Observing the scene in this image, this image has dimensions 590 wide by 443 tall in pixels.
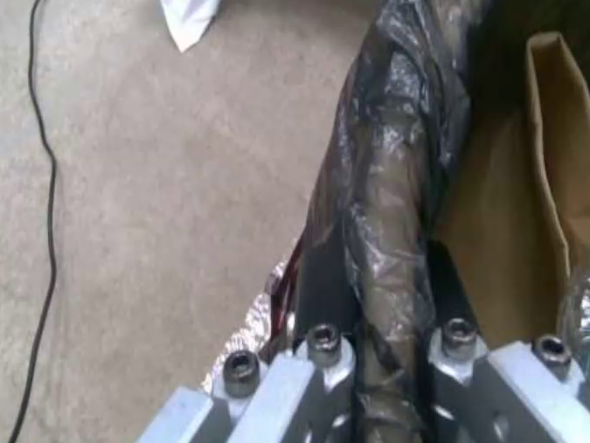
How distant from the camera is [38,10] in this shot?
0.911 metres

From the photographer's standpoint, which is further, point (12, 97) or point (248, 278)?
point (12, 97)

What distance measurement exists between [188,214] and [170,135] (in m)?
0.132

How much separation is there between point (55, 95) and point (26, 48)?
14.3cm

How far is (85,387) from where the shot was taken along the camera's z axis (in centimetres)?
53.9

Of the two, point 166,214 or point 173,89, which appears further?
point 173,89

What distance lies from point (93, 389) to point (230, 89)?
1.349 feet

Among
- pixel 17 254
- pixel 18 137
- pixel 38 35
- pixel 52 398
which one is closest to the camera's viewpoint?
pixel 52 398

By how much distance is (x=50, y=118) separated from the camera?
2.498ft

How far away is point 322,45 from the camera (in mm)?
778

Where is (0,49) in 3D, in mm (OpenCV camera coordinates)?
(-569, -251, 864)

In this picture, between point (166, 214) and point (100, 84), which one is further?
point (100, 84)

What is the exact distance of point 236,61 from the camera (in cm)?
78.1

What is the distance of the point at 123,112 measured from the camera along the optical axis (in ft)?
2.463

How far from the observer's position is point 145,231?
63.4 centimetres

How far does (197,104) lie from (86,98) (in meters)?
0.203

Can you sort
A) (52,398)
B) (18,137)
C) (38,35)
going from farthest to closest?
(38,35) > (18,137) > (52,398)

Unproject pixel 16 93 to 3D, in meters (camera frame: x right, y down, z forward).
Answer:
(-0.498, -0.172, 0.798)

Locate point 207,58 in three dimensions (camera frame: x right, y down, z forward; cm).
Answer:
(-15.8, -22.4, 79.2)

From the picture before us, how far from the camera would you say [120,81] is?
787 mm

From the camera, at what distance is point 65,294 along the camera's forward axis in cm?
60.1

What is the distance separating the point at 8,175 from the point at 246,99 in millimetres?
390

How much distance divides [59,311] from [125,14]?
1.627 ft
